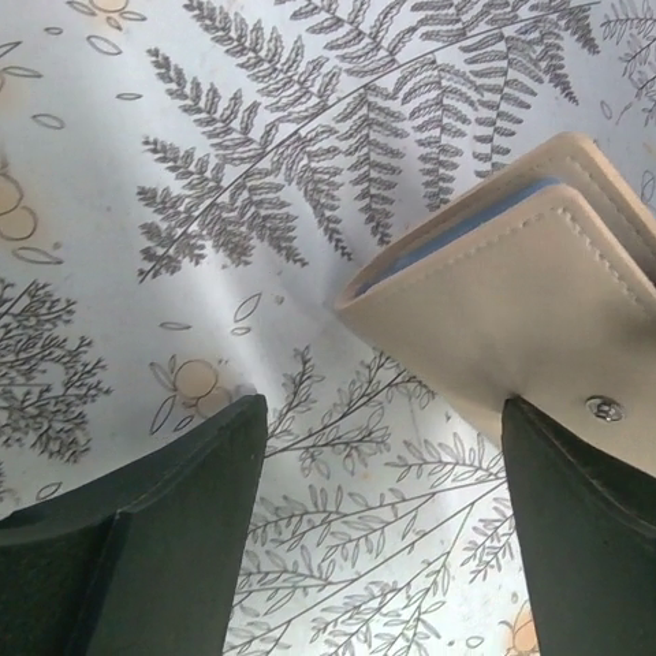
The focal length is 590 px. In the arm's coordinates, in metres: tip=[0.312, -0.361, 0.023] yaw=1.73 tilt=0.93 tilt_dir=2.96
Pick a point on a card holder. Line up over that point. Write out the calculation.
Card holder: pixel (556, 294)
Where the gripper would land: (364, 400)
Gap right in the picture ≈ 0.016 m
Gap up in the picture ≈ 0.027 m
Picture right, in the arm's axes = (cos(yaw), sin(yaw)) = (cos(1.73), sin(1.73)) = (-0.159, 0.987)
Picture up, in the arm's axes = (-sin(yaw), cos(yaw)) = (-0.987, -0.159)
Move = gap right · picture right + gap up · picture up = 0.016 · (-0.159, 0.987) + 0.027 · (-0.987, -0.159) = (-0.029, 0.011) m
New position = tip + move = (0.312, -0.361) + (-0.029, 0.011) = (0.283, -0.350) m
Length of the move = √((-0.029)² + 0.011²) = 0.031 m
Lined up before the move (within 0.02 m)? 0.031 ≥ 0.02, so no
